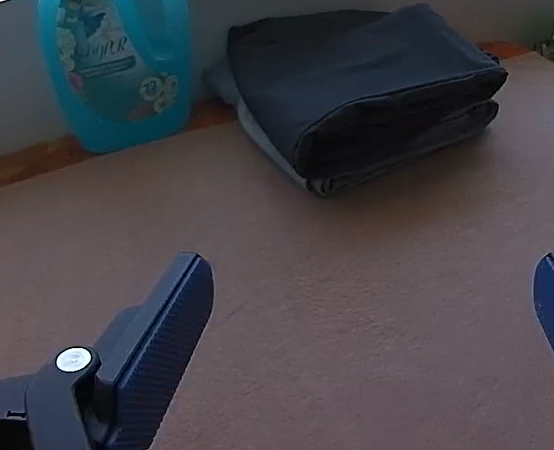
Point (160, 331) is at a depth of 98 millimetres.
From where the picture was taken, point (349, 115) is about 389 millimetres away.
Point (456, 319) and point (473, 411) are 73 millimetres apart.
Going straight from point (160, 331) to point (349, 115) covers 322 millimetres.
Comparing how far point (299, 56) and point (547, 8) are from the camera, the farther is point (547, 8).
Measured from the camera, the closer of point (103, 270) and point (473, 411) is point (473, 411).
Point (456, 319) is at a depth of 322 millimetres.
From point (547, 8) to point (299, 56) it is 544 millimetres.
